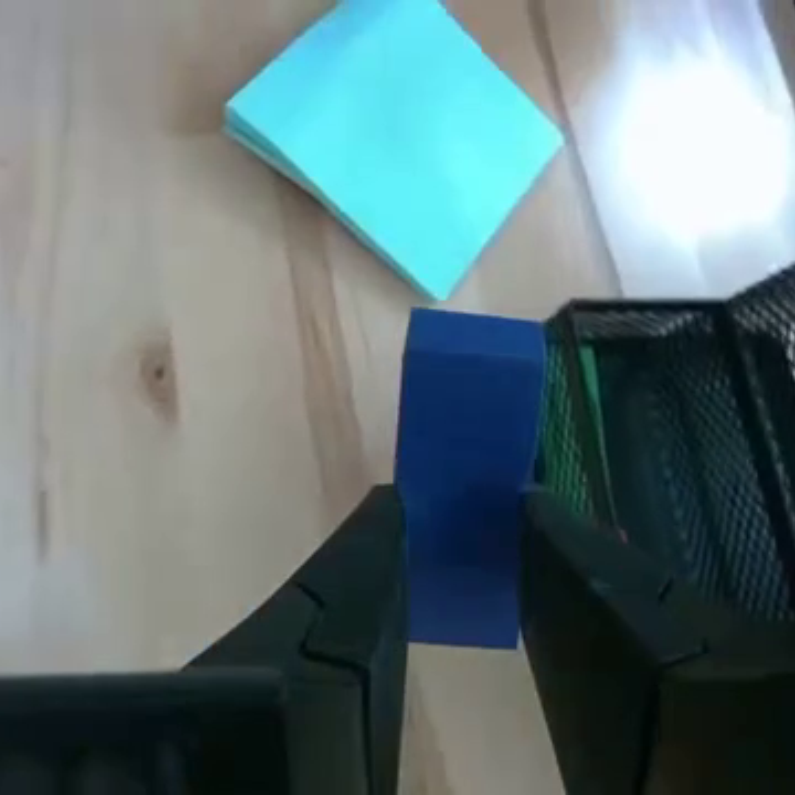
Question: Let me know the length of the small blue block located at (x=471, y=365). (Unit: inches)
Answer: 1.9 in.

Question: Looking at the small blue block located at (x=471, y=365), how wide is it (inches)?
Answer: 0.7 in.

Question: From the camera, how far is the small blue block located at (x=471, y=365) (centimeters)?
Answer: 9.7 cm.

